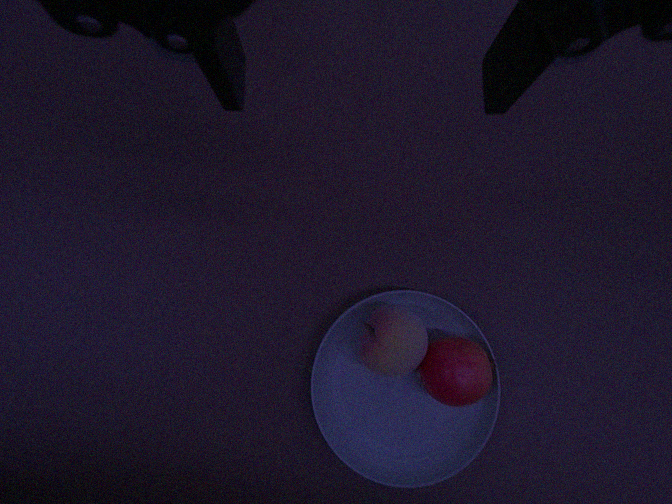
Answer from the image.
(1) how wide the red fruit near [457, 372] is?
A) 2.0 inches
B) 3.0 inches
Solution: B) 3.0 inches
